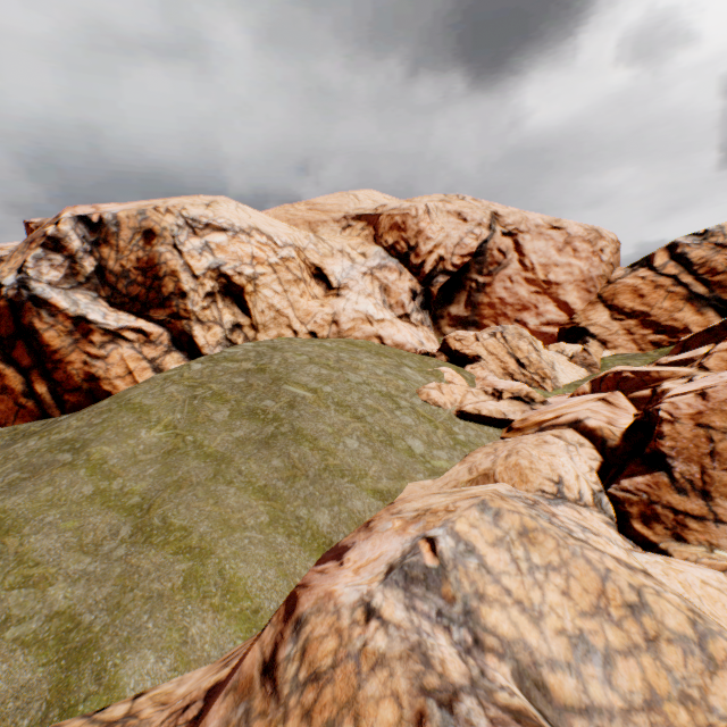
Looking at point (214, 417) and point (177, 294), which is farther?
point (177, 294)

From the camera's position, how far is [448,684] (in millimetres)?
3002

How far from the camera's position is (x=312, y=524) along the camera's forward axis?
12.5 metres

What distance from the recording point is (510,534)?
4.59 m

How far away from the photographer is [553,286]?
3931cm

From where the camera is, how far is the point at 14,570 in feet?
34.3

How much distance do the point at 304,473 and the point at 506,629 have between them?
447 inches

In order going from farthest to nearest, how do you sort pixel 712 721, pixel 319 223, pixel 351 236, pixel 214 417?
pixel 319 223 > pixel 351 236 > pixel 214 417 > pixel 712 721

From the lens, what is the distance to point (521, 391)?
21.6 metres

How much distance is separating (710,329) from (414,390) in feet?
53.3

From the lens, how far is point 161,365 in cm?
2414

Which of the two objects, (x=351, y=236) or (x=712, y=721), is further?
(x=351, y=236)

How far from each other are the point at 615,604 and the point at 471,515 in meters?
1.69

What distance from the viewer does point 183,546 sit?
10.8m

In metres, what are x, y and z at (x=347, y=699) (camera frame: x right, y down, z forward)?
(-0.13, 2.71, 2.94)

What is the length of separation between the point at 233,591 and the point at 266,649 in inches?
285

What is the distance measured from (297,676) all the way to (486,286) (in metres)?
41.0

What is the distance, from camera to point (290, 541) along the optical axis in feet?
38.3

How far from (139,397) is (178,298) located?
781 cm

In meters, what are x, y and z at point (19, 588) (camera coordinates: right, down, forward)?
(-9.38, 6.15, 9.92)

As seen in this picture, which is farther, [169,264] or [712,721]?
[169,264]

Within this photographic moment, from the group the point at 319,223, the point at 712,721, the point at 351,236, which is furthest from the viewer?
the point at 319,223

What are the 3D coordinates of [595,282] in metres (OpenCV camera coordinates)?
(25.24, -8.83, 39.50)
